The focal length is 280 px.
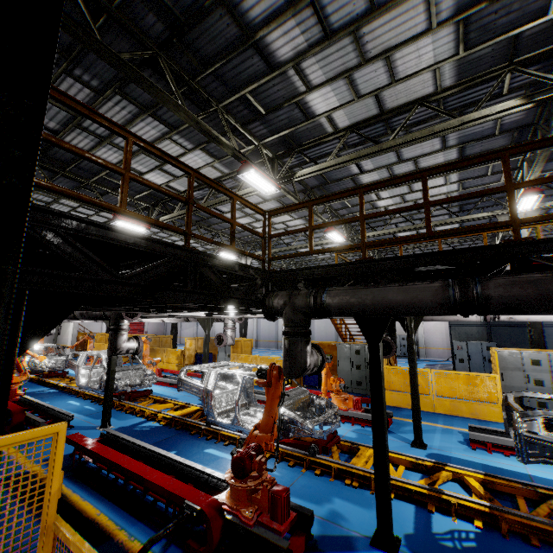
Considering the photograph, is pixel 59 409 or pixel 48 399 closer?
pixel 59 409

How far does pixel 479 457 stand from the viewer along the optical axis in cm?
662

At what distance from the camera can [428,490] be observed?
490cm

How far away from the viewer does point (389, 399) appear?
10953mm

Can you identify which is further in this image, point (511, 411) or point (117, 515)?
point (511, 411)

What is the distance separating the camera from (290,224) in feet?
55.5

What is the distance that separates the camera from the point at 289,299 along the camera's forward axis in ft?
15.6

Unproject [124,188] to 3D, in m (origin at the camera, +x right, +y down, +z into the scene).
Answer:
(-1.88, -1.09, 3.42)

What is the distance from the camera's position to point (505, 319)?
686 cm

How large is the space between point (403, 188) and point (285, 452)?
11.5 metres

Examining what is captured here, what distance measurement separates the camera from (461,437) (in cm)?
780

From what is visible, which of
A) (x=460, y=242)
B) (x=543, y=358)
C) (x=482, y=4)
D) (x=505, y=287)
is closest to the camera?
(x=505, y=287)

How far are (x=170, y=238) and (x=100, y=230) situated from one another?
59.0ft

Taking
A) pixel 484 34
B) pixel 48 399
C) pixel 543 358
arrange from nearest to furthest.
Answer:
pixel 484 34 < pixel 543 358 < pixel 48 399

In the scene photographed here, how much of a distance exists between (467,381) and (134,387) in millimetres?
12249

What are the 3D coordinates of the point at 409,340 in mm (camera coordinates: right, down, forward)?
(3658, 1775, 7625)

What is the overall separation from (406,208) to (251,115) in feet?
19.5

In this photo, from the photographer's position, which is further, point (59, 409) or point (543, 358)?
point (543, 358)

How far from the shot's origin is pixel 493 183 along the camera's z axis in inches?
466

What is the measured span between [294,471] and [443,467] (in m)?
3.10

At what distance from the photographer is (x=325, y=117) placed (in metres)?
8.14

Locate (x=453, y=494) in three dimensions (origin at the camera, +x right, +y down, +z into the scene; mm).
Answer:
(3018, 3726, 4723)

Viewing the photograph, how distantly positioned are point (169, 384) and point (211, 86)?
12.8 m
